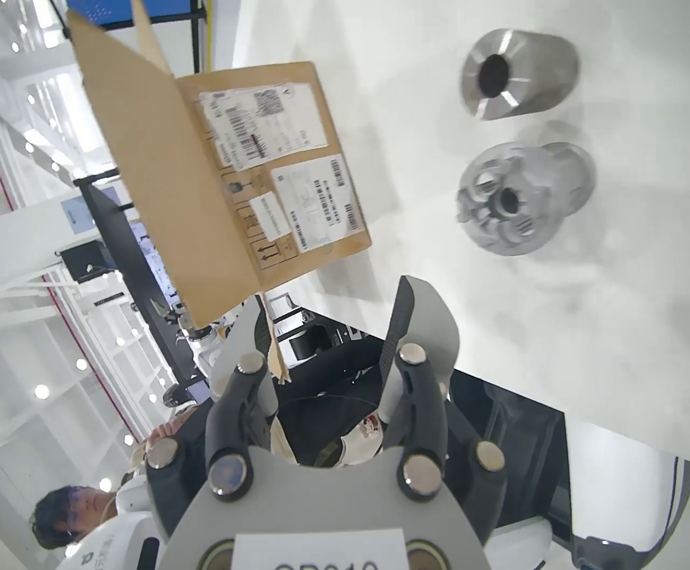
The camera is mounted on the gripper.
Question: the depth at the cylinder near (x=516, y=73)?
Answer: 10.7 centimeters

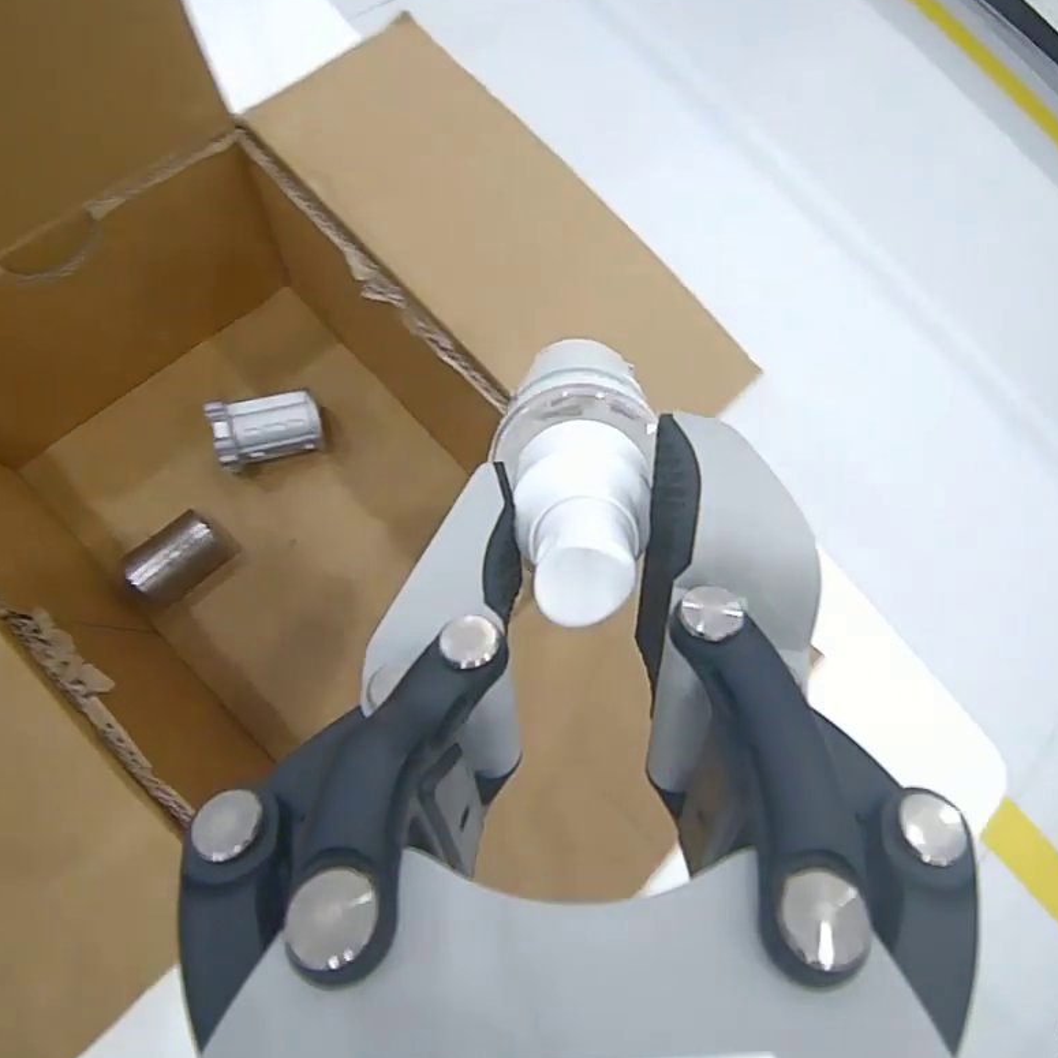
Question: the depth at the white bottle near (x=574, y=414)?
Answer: 12.3 centimeters

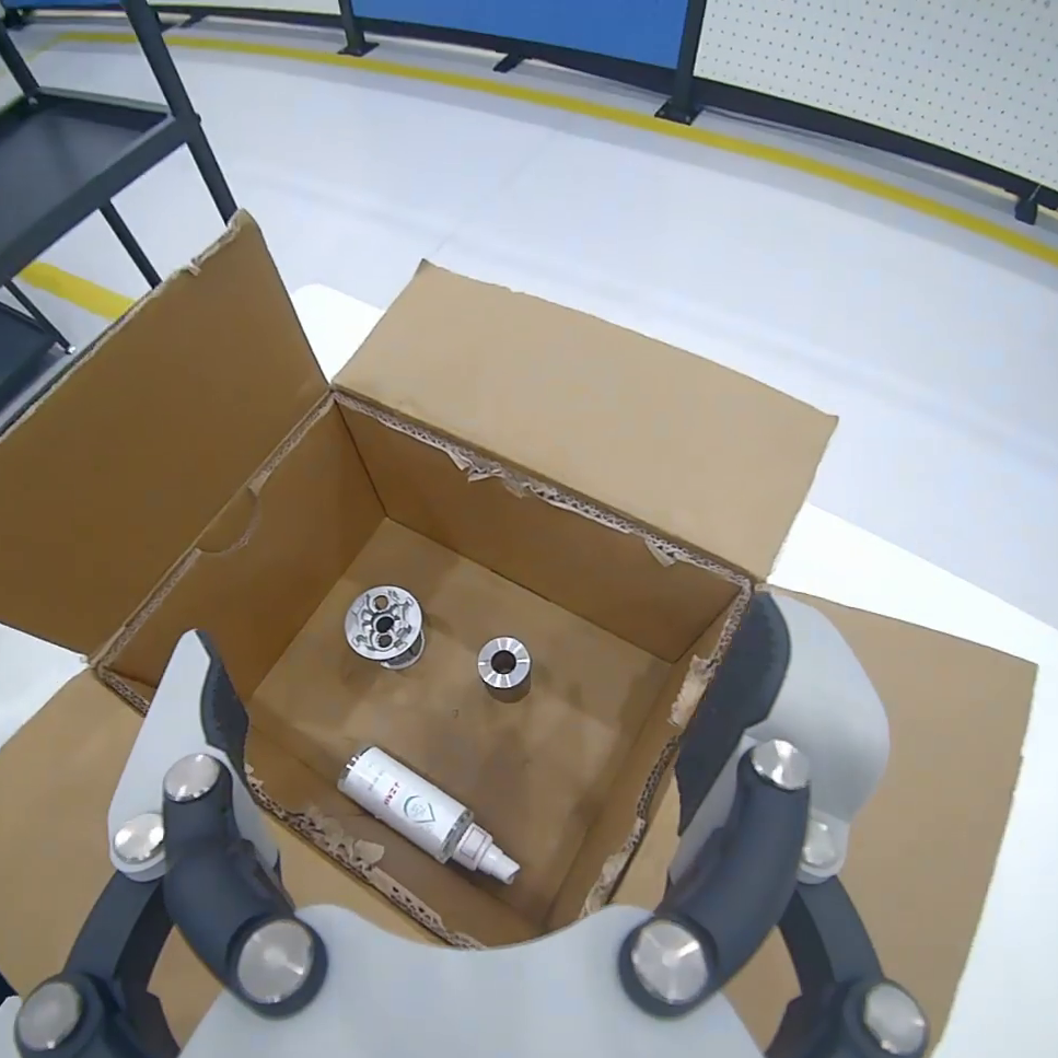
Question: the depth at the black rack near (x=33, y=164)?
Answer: 56.5 centimeters

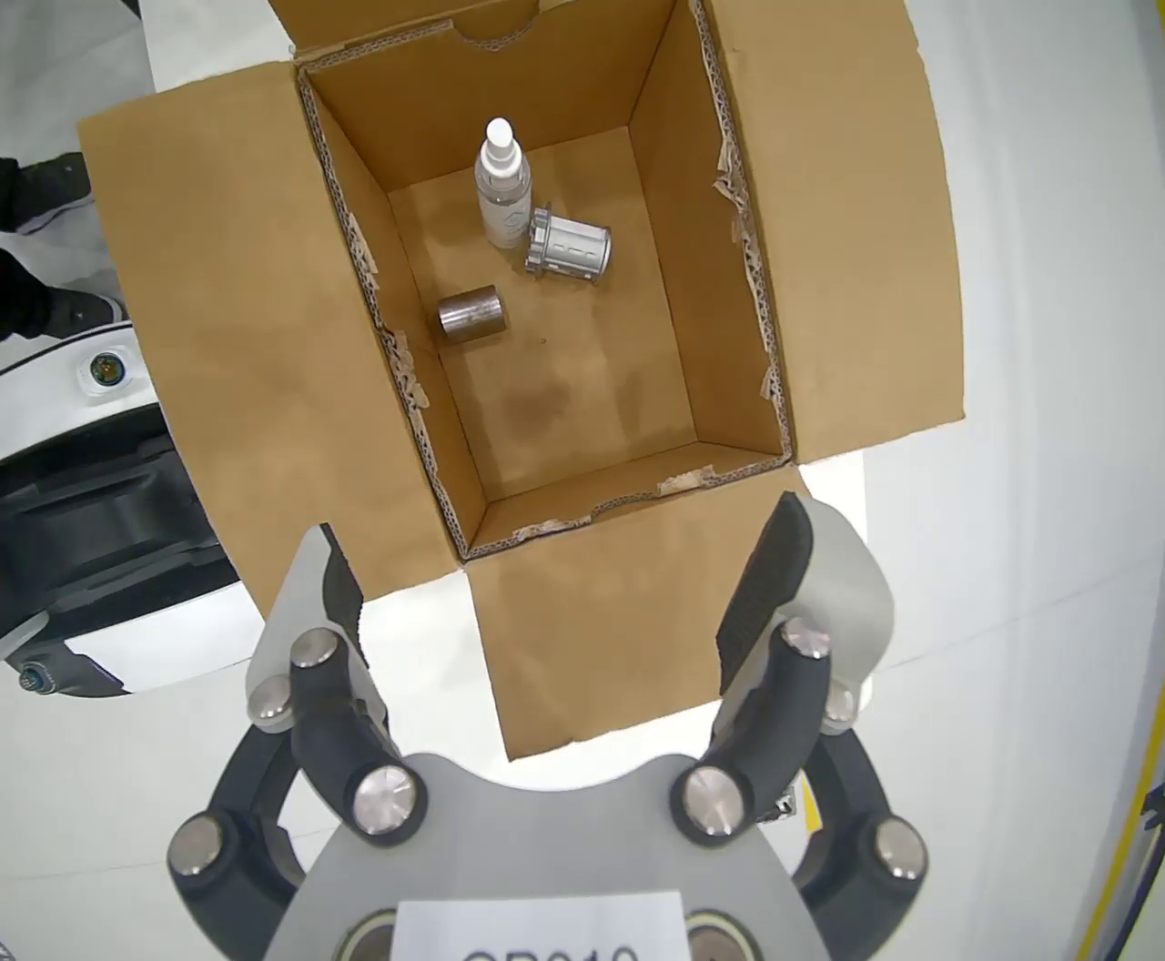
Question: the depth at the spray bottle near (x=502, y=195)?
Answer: 28.8 centimeters

